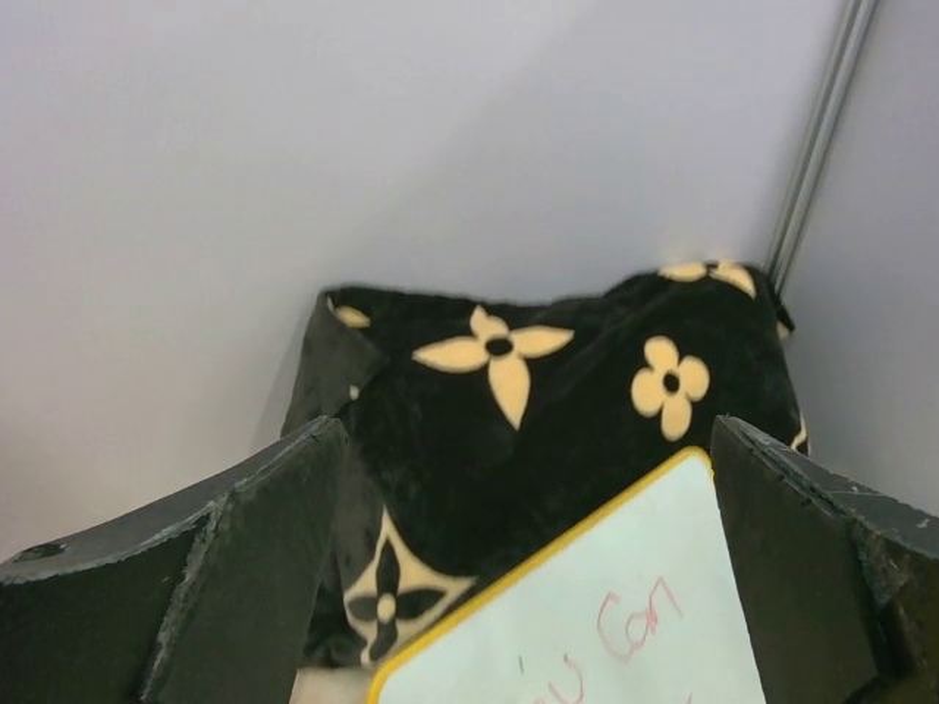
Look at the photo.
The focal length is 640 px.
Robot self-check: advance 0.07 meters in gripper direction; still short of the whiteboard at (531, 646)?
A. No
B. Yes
A. No
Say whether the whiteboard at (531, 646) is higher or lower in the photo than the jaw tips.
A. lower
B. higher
A. lower
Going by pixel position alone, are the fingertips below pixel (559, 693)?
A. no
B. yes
A. no
